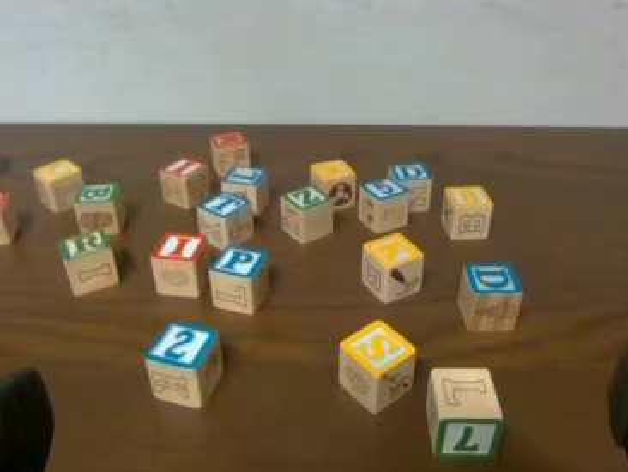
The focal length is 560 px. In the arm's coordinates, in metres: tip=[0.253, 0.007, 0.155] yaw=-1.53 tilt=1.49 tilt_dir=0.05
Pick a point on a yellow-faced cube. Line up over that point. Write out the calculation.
Yellow-faced cube: at (376, 359)
Going straight down, the gripper lands: below the picture
Offset right in the picture ≈ 0.023 m
Offset up in the picture ≈ 0.140 m
Picture right, in the arm's axes = (cos(yaw), sin(yaw)) = (cos(-1.53), sin(-1.53)) = (0.041, -0.999)
Picture up, in the arm's axes = (-sin(yaw), cos(yaw)) = (0.999, 0.041)
Move = offset right × picture right + offset up × picture up = 0.023 × (0.041, -0.999) + 0.140 × (0.999, 0.041) = (0.141, -0.017) m
New position = tip + move = (0.253, 0.007) + (0.141, -0.017) = (0.394, -0.010) m
Distance to move = √(0.141² + (-0.017)²) = 0.142 m
Lined up to begin with (within 0.02 m)? 0.142 ≥ 0.02, so no
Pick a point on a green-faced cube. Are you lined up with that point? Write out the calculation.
Green-faced cube: at (460, 402)
Going straight down, the gripper lands: below the picture
Offset right in the picture ≈ 0.060 m
Offset up in the picture ≈ 0.117 m
Picture right, in the arm's axes = (cos(yaw), sin(yaw)) = (cos(-1.53), sin(-1.53)) = (0.041, -0.999)
Picture up, in the arm's axes = (-sin(yaw), cos(yaw)) = (0.999, 0.041)
Move = offset right × picture right + offset up × picture up = 0.060 × (0.041, -0.999) + 0.117 × (0.999, 0.041) = (0.119, -0.055) m
New position = tip + move = (0.253, 0.007) + (0.119, -0.055) = (0.372, -0.048) m
Distance to move = √(0.119² + (-0.055)²) = 0.131 m
Lined up (within 0.02 m)? 0.131 ≥ 0.02, so no
